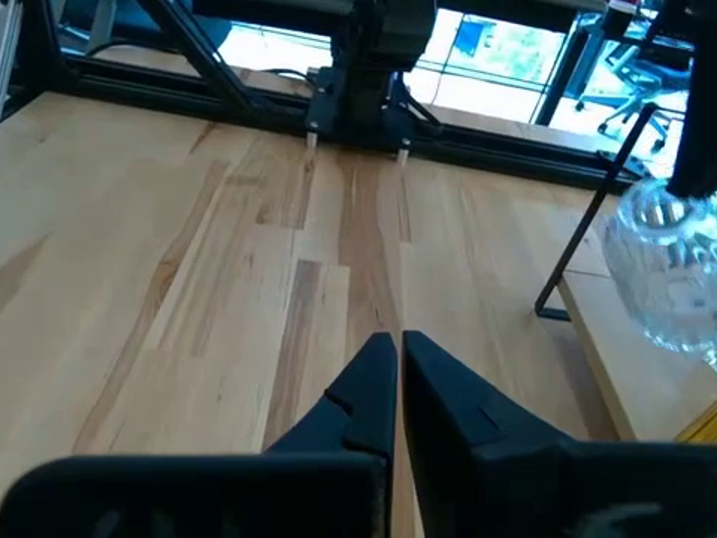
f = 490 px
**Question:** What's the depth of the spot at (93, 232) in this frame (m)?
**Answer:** 0.38 m

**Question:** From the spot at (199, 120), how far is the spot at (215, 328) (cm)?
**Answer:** 32 cm

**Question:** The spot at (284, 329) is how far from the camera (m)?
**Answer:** 0.34 m

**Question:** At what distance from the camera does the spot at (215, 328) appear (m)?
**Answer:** 0.33 m

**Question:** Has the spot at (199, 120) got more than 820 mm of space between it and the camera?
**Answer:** no

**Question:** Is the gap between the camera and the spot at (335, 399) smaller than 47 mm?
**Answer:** no

